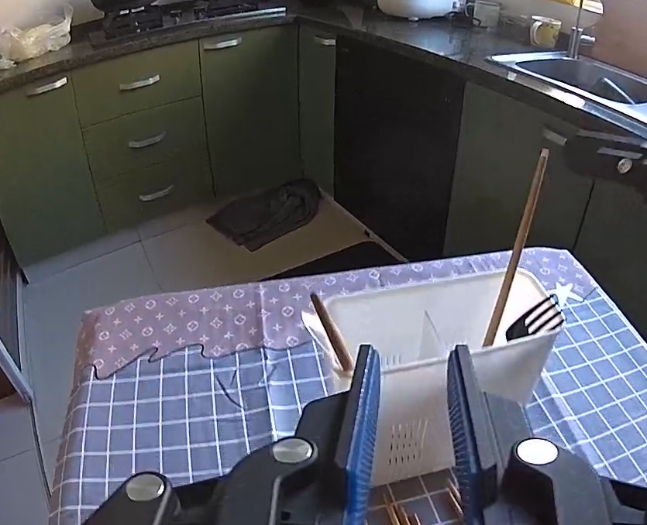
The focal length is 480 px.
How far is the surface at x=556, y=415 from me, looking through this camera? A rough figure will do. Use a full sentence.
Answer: From the lens, the surface at x=556, y=415 is about 38 centimetres away.
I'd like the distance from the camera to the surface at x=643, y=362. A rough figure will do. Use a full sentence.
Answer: The surface at x=643, y=362 sits 41 centimetres from the camera.
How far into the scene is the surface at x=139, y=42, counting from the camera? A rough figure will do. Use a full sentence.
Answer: The image puts the surface at x=139, y=42 at a depth of 141 centimetres.
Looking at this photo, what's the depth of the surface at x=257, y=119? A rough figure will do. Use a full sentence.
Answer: Looking through the camera, the surface at x=257, y=119 is about 183 centimetres away.
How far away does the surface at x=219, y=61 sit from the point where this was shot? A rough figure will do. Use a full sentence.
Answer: The z-distance from the camera to the surface at x=219, y=61 is 160 centimetres.
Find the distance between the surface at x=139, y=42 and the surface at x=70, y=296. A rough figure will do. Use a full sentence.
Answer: The distance of the surface at x=139, y=42 from the surface at x=70, y=296 is about 93 centimetres.
